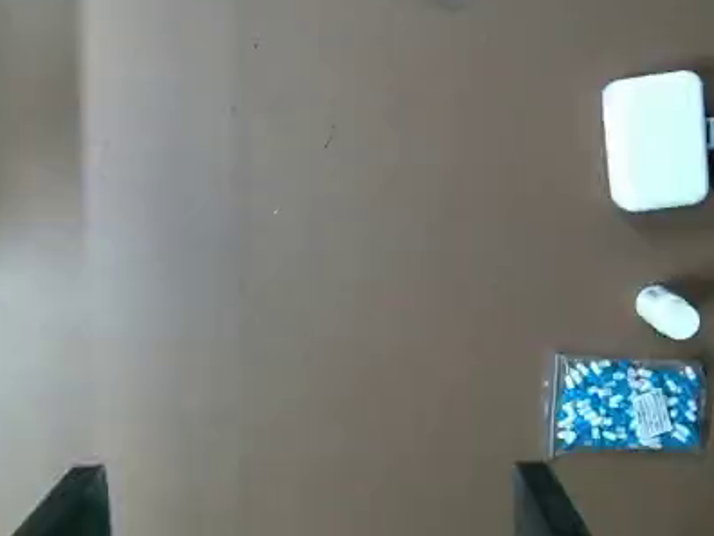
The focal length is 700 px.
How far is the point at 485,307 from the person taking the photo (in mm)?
622

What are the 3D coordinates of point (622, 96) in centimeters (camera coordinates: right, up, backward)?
(21.5, 13.9, -55.7)

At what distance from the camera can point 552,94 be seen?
581mm

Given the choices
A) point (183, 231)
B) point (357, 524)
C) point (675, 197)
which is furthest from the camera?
point (357, 524)

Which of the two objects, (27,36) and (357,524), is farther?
(357,524)

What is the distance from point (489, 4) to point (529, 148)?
12.5 centimetres

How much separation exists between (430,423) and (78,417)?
32.3 cm

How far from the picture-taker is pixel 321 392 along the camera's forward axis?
2.102ft

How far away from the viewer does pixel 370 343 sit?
0.630m

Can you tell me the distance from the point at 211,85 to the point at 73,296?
0.227m

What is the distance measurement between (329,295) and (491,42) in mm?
257

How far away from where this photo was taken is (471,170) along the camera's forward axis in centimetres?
59.6

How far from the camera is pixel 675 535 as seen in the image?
2.184 feet

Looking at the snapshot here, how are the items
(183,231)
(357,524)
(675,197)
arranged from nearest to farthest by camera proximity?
1. (675,197)
2. (183,231)
3. (357,524)

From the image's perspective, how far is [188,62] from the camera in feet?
1.899

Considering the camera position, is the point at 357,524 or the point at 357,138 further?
the point at 357,524

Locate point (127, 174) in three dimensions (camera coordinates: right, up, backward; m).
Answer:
(-0.199, 0.082, -0.600)

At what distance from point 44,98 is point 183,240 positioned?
169mm

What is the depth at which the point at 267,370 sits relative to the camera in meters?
0.637

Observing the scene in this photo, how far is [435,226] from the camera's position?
607 millimetres

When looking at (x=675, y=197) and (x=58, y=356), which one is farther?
(x=58, y=356)

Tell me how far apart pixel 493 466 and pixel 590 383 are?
0.386 ft

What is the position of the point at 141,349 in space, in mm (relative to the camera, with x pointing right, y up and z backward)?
(-194, -73, -635)
